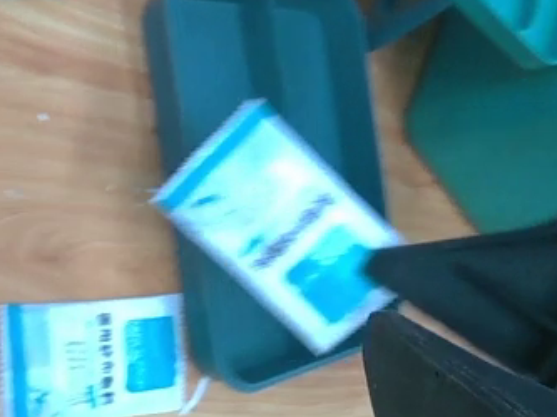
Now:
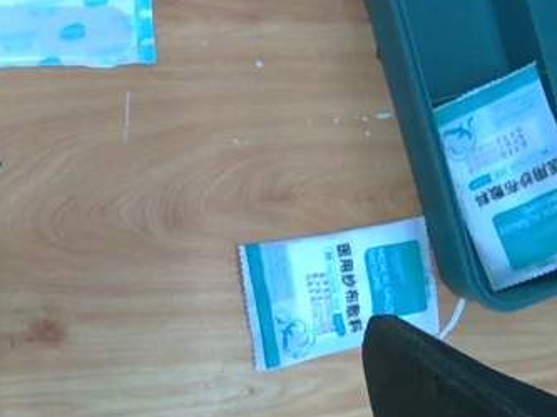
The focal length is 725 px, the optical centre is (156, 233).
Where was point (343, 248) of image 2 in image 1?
[104, 317]
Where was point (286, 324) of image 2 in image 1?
[40, 392]
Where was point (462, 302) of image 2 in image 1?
[205, 380]
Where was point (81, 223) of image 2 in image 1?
out of view
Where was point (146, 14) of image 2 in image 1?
out of view
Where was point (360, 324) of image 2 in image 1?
[112, 396]
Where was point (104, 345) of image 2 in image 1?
out of view
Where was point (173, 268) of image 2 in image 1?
out of view
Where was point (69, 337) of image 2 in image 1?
out of view
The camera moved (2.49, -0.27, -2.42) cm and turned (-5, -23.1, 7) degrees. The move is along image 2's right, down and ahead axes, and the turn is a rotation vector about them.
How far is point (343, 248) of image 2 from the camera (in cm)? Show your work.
In image 1: (104, 317)
Lens distortion: small
Without the rotation = (104, 317) rotated by (5, 23.1, -7) degrees = (412, 243)
Parallax in x = 412 - 343 = 69 px
Pixels from centre = 412 - 156 = 256 px
Depth = (focal length * move right - pixels from centre * move ahead) / parallax = (725 * 2.49 - 256 * (-2.42)) / 69 = (1805.25 - (-619.52)) / 69 = 2424.77 / 69 = 35.1 cm
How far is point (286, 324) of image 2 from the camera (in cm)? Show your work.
In image 1: (40, 392)
Lens distortion: small
Without the rotation = (40, 392) rotated by (5, 23.1, -7) degrees = (353, 324)
Parallax in x = 353 - 286 = 67 px
Pixels from centre = 353 - 156 = 197 px
Depth = (focal length * move right - pixels from centre * move ahead) / parallax = (725 * 2.49 - 197 * (-2.42)) / 67 = (1805.25 - (-476.74)) / 67 = 2281.99 / 67 = 34.1 cm
